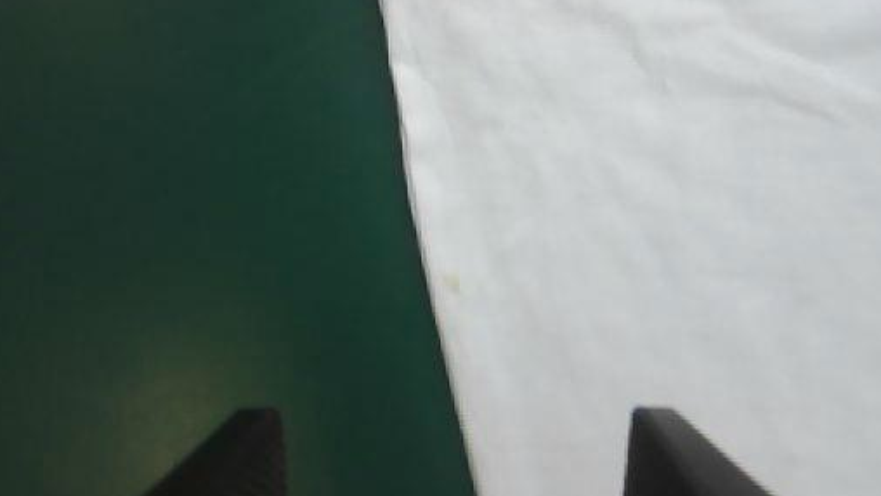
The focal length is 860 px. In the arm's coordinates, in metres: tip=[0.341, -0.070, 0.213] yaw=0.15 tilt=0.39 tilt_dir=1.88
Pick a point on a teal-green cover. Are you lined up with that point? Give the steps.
Teal-green cover: at (130, 130)
Going straight down, the gripper lands at: (486, 368)
Offset right in the image ~ -0.105 m
Offset up in the image ~ 0.070 m
Image right, in the arm's axes = (cos(yaw), sin(yaw)) = (cos(0.15), sin(0.15)) = (0.989, 0.149)
Image up, in the arm's axes = (-sin(yaw), cos(yaw)) = (-0.149, 0.989)
Move = offset right * image right + offset up * image up = -0.105 * (0.989, 0.149) + 0.070 * (-0.149, 0.989) = (-0.114, 0.054) m
New position = tip + move = (0.341, -0.070) + (-0.114, 0.054) = (0.227, -0.016) m
Length of the move = sqrt((-0.114)**2 + 0.054**2) = 0.126 m
Lined up (within 0.02 m)? 0.126 >= 0.02, so no
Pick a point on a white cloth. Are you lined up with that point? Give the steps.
White cloth: at (720, 130)
Going straight down, the gripper lands at: (486, 368)
Offset right in the image ~ 0.066 m
Offset up in the image ~ 0.063 m
Image right, in the arm's axes = (cos(yaw), sin(yaw)) = (cos(0.15), sin(0.15)) = (0.989, 0.149)
Image up, in the arm's axes = (-sin(yaw), cos(yaw)) = (-0.149, 0.989)
Move = offset right * image right + offset up * image up = 0.066 * (0.989, 0.149) + 0.063 * (-0.149, 0.989) = (0.056, 0.072) m
New position = tip + move = (0.341, -0.070) + (0.056, 0.072) = (0.397, 0.002) m
Length of the move = sqrt(0.056**2 + 0.072**2) = 0.091 m
Lined up (within 0.02 m)? 0.091 >= 0.02, so no
